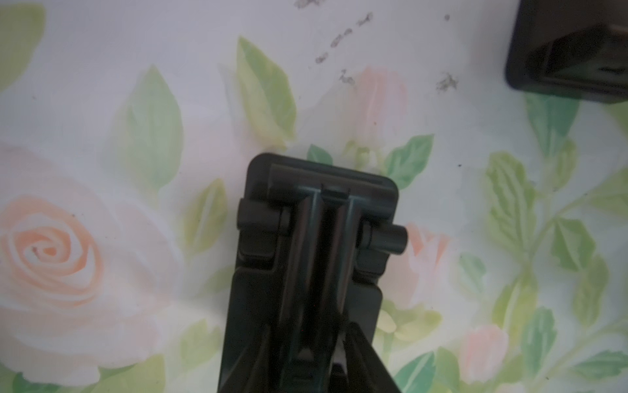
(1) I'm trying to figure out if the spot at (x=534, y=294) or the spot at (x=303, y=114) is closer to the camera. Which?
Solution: The spot at (x=303, y=114)
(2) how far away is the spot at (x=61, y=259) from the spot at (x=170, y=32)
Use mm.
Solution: 105mm
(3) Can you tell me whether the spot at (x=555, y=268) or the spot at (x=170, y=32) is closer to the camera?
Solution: The spot at (x=170, y=32)
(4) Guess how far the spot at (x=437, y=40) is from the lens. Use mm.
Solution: 98mm
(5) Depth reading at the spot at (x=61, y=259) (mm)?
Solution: 100mm
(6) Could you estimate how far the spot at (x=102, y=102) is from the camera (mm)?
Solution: 90mm
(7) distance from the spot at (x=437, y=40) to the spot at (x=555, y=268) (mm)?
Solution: 139mm
